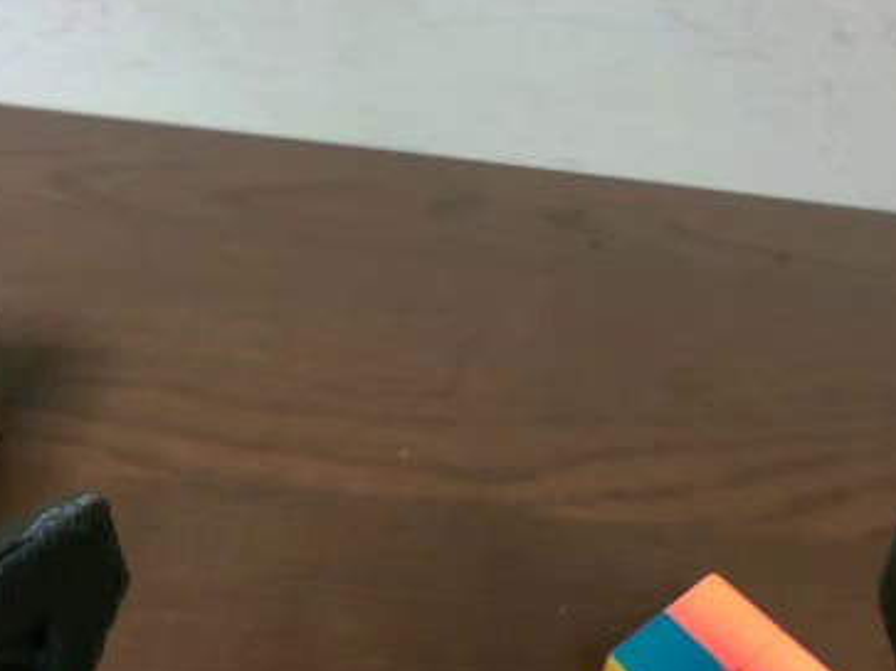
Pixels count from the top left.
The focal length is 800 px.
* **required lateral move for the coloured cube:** right
